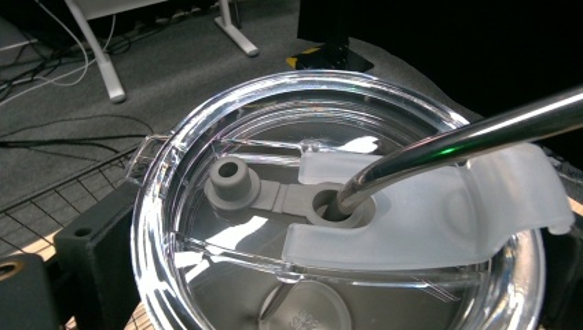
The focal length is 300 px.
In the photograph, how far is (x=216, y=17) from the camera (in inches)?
80.09

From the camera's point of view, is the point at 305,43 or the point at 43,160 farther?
the point at 305,43

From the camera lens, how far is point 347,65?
1548 mm

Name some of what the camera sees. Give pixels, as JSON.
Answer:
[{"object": "metal straw", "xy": [469, 134]}, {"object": "clear lid", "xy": [208, 124]}]

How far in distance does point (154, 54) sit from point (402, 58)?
138.4 cm

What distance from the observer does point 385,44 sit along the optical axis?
1503 millimetres

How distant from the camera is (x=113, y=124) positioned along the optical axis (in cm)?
137.7

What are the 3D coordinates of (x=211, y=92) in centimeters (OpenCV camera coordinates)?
(-40.9, -36.8, 151.5)

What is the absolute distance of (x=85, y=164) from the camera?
1.23 meters

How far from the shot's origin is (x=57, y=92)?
5.008ft

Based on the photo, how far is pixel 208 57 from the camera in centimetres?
171.8

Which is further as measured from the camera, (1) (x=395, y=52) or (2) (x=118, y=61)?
(2) (x=118, y=61)

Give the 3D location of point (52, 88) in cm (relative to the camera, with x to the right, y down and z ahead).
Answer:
(-124.9, -40.1, 154.8)

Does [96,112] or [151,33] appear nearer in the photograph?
[96,112]

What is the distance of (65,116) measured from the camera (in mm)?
1417

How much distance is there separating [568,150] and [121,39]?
2356 millimetres

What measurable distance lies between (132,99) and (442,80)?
1.48 metres

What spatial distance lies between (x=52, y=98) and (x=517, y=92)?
2099mm
